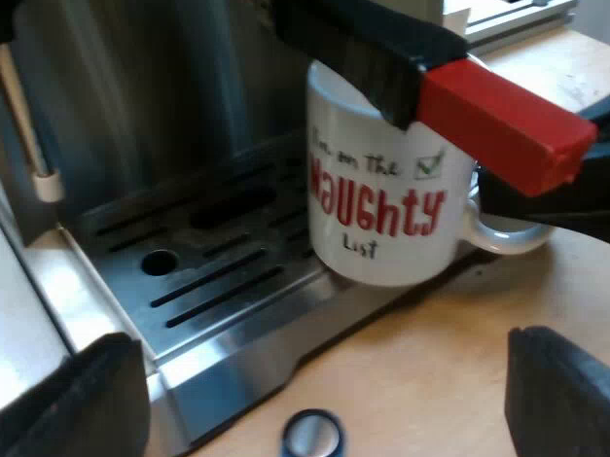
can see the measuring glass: false
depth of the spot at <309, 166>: 0.279 metres
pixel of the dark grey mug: not found
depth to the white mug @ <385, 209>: 0.256 metres
